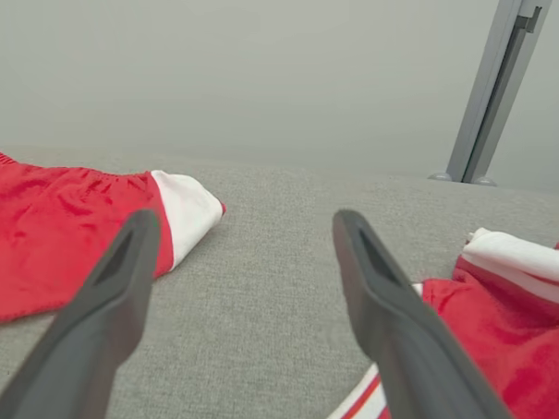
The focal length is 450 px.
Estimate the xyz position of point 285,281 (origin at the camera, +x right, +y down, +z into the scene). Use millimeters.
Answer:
(4, 44, 282)

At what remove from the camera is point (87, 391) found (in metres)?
0.067

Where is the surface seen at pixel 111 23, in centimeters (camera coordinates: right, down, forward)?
(-24.7, -27.4, 64.6)

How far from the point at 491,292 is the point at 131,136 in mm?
619

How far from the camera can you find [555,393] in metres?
0.198

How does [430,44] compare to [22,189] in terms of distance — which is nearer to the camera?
[22,189]

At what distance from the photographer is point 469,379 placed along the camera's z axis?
0.213ft

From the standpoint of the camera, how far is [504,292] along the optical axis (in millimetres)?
266

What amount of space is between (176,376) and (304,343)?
0.067 meters

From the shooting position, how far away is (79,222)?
28.9cm

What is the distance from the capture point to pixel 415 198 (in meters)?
0.398

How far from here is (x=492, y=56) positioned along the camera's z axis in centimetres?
64.3

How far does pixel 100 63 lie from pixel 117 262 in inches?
26.80

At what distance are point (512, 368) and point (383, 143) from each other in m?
0.543

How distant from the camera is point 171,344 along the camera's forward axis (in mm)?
234

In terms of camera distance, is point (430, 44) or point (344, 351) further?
point (430, 44)

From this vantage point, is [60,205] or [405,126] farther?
[405,126]
